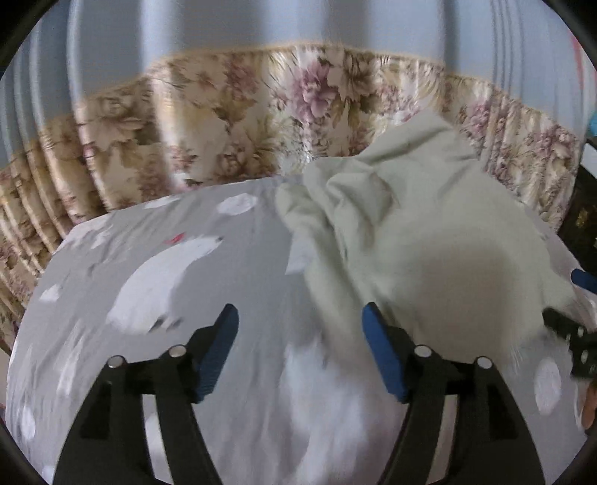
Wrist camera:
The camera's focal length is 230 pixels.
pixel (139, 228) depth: 12 in
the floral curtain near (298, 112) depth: 15 in
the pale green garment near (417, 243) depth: 6 in
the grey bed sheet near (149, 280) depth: 9 in
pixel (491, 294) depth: 5 in
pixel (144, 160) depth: 16 in
